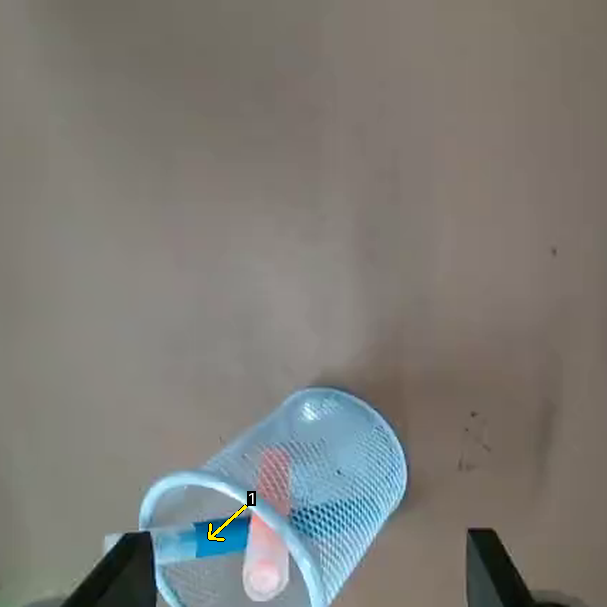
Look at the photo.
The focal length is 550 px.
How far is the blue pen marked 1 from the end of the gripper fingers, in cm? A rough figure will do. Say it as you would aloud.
Ten centimetres
